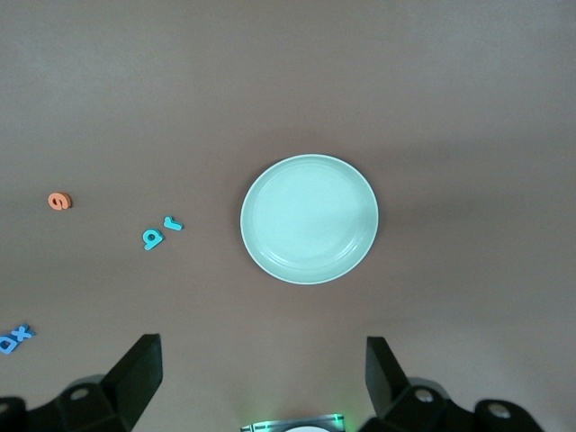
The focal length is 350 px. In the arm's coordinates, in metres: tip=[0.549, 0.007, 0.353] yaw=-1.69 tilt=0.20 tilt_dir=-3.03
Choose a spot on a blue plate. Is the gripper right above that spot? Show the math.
Blue plate: pixel (309, 216)
Going straight down, the gripper lands at: (268, 185)
Gap right in the image ≈ 0.059 m
Gap up in the image ≈ -0.049 m
Image right, in the arm's axes = (cos(yaw), sin(yaw)) = (cos(-1.69), sin(-1.69)) = (-0.119, -0.993)
Image up, in the arm's axes = (-sin(yaw), cos(yaw)) = (0.993, -0.119)
Move = gap right × image right + gap up × image up = 0.059 × (-0.119, -0.993) + (-0.049) × (0.993, -0.119) = (-0.056, -0.053) m
New position = tip + move = (0.549, 0.007) + (-0.056, -0.053) = (0.493, -0.046) m
Length of the move = √((-0.056)² + (-0.053)²) = 0.077 m
Lined up (within 0.02 m)? 0.077 ≥ 0.02, so no
